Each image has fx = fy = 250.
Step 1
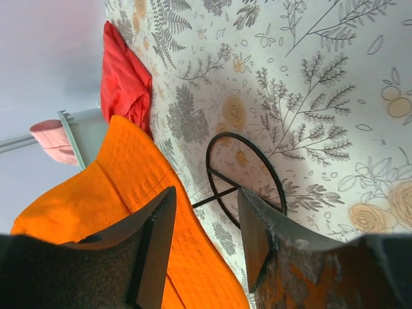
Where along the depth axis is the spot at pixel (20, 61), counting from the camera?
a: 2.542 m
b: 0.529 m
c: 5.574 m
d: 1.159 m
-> b
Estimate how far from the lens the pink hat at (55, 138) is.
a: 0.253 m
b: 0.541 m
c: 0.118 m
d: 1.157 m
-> b
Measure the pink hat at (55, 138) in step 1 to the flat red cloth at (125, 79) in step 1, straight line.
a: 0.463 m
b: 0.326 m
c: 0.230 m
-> c
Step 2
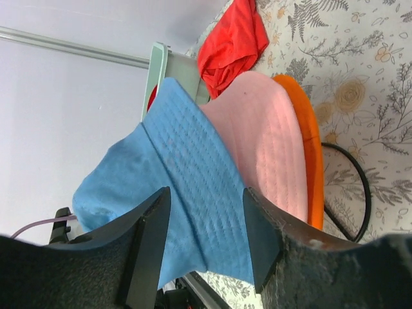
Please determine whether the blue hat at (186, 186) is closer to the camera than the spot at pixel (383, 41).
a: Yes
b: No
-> a
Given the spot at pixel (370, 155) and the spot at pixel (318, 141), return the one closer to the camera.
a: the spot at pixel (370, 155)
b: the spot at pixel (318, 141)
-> b
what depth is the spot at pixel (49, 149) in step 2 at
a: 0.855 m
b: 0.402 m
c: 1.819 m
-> a
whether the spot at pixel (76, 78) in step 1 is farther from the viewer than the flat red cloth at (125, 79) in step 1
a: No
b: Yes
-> b
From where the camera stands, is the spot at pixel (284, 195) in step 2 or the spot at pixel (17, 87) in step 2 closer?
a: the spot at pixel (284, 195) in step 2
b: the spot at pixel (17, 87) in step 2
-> a
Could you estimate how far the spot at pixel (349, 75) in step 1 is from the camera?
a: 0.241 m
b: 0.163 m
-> b
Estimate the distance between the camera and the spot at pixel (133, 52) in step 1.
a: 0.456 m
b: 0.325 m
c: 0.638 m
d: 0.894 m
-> a
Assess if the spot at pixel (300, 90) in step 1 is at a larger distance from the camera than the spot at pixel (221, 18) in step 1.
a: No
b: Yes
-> a
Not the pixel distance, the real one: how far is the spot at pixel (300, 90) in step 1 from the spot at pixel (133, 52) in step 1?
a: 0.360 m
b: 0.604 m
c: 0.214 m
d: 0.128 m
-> a
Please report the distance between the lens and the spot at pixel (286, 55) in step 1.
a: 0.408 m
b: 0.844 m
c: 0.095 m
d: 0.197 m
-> d
